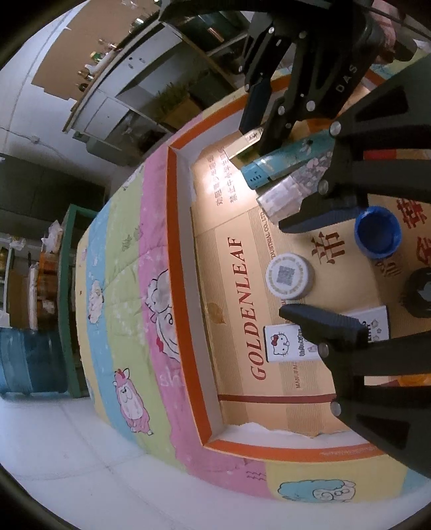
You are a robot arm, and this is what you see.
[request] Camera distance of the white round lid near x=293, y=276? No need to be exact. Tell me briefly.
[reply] 118 mm, roughly.
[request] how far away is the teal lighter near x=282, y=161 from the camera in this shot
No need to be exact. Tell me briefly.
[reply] Roughly 133 mm from the viewpoint.
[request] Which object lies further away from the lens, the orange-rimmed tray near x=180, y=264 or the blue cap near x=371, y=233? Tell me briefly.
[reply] The orange-rimmed tray, by depth.
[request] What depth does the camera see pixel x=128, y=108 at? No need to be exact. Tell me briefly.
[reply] Approximately 783 mm.
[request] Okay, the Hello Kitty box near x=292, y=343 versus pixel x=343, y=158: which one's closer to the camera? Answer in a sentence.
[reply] Pixel x=343, y=158 is closer to the camera.
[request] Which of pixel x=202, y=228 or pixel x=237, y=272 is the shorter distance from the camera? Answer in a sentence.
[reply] The closer one is pixel x=237, y=272.
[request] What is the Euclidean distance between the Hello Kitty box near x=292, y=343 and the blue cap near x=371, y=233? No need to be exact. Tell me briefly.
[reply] Looks like 81 mm.
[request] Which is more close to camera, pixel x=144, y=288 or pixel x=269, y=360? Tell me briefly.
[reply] Pixel x=269, y=360.
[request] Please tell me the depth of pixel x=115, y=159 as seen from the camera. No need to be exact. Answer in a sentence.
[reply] The camera is 1255 mm from pixel x=115, y=159.
